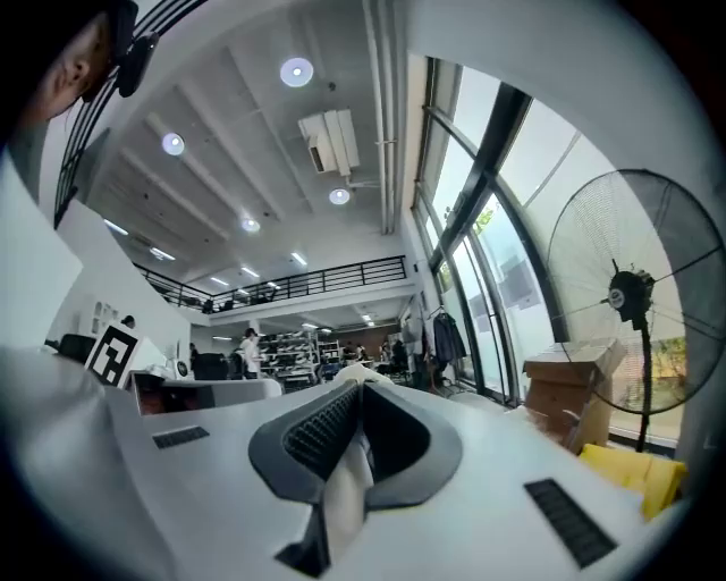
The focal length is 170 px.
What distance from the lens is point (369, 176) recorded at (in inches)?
151.99

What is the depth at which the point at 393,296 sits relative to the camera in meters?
4.529

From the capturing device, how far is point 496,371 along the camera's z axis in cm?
177.5

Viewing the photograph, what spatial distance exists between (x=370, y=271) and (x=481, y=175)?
377.1cm

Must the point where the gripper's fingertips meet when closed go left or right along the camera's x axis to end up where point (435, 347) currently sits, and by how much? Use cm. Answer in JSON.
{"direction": "right", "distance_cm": 111.5}

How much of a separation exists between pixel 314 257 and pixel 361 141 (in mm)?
3523

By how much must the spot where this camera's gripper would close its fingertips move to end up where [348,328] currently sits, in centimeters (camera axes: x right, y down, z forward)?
(-51.2, 123.6, 643.0)

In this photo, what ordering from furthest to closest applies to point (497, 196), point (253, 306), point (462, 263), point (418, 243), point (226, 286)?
point (226, 286) > point (253, 306) > point (418, 243) > point (462, 263) > point (497, 196)

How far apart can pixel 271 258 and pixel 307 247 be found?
1.374m

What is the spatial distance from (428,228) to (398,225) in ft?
4.925

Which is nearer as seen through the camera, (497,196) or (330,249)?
(497,196)

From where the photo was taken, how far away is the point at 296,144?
3.078 metres

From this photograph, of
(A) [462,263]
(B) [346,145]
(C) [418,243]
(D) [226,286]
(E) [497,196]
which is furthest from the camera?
(D) [226,286]

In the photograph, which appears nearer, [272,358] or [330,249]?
[272,358]

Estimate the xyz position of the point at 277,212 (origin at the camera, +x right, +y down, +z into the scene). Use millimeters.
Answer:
(-2677, -2612, 4764)

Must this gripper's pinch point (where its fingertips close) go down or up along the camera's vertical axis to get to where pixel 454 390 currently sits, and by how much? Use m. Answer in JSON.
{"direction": "down", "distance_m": 1.554}

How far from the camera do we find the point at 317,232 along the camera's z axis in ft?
17.740

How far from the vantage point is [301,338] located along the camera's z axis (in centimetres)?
460.5

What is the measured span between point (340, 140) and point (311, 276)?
370.2 cm

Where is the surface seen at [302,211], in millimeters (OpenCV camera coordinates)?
(-1964, -2751, 5109)

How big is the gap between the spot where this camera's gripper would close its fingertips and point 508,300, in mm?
2134

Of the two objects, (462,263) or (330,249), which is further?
(330,249)

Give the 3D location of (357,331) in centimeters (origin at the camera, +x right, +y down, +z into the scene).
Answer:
(-16.6, 141.5, 650.0)

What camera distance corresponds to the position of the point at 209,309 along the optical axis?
497.1 centimetres

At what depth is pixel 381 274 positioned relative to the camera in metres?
4.883

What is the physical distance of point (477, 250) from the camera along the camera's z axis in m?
1.911

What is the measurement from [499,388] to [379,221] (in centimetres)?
528.6
